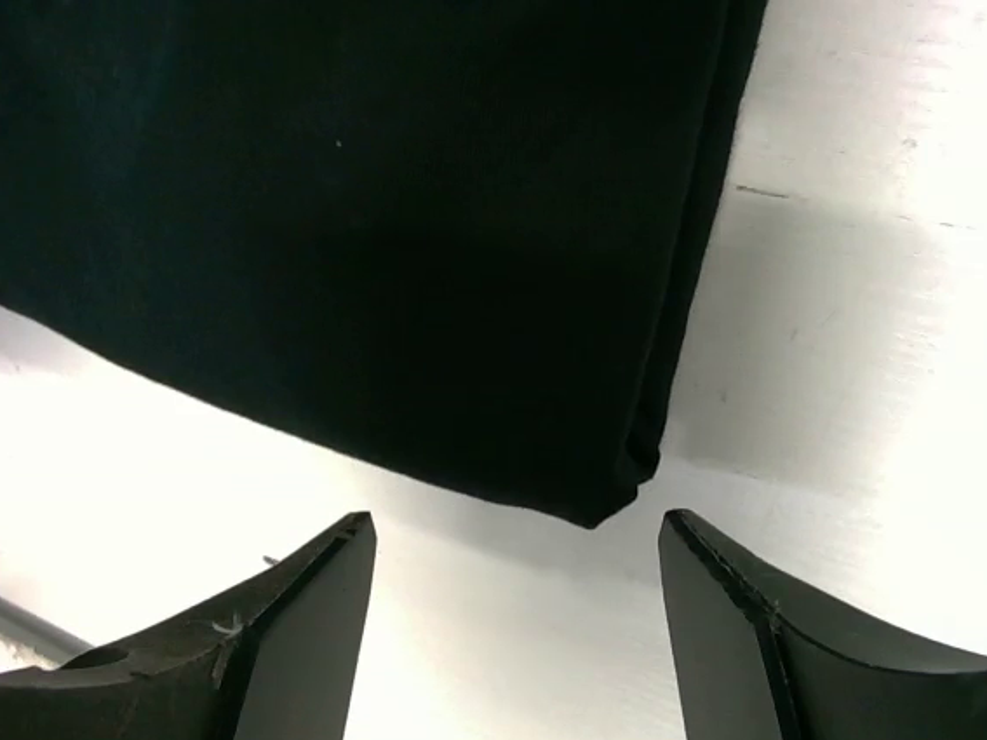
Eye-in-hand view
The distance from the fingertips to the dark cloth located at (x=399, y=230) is 3in.
